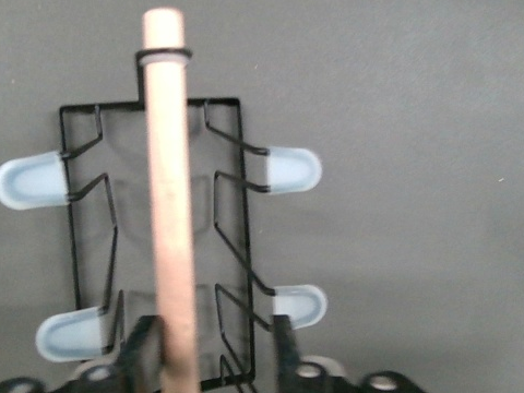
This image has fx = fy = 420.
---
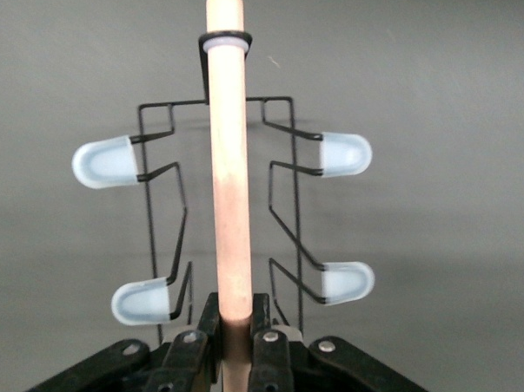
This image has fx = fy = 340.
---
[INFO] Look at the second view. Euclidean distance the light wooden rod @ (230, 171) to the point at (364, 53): 30.6 centimeters
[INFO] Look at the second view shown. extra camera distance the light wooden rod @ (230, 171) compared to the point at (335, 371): 2.8 centimeters
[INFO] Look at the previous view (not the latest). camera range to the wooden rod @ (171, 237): 15.3 centimeters
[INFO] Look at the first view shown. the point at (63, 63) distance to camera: 29.9 centimeters
